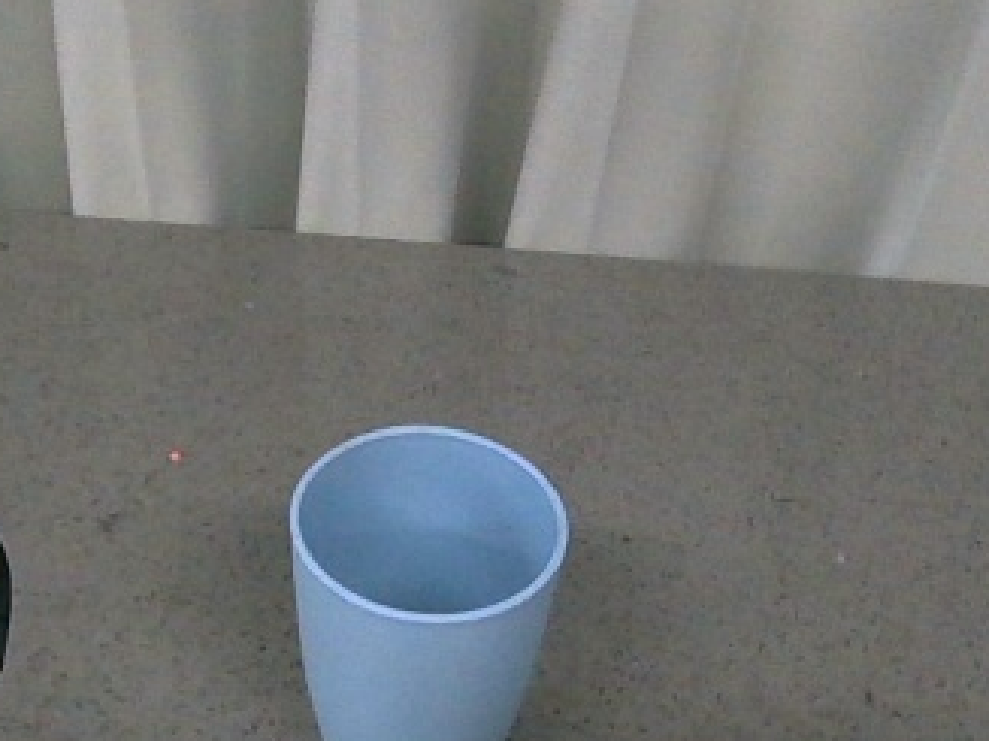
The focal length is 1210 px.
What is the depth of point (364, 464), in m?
0.367
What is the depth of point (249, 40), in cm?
63.9
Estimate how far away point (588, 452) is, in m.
0.525
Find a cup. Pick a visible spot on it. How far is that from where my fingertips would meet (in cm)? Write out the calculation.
Where the fingertips would meet: pixel (495, 562), depth ≈ 10.2 cm
Cup: pixel (427, 530), depth ≈ 38.5 cm
Ahead = object depth - fingertip depth = 38.5 - 10.2 = 28.3 cm
Right of the fingertips ≈ 0.3 cm
Down from the fingertips ≈ 5.0 cm
Distance = √(ahead² + right² + down²) = √(28.3² + 0.3² + 5.0²) = 28.7 cm
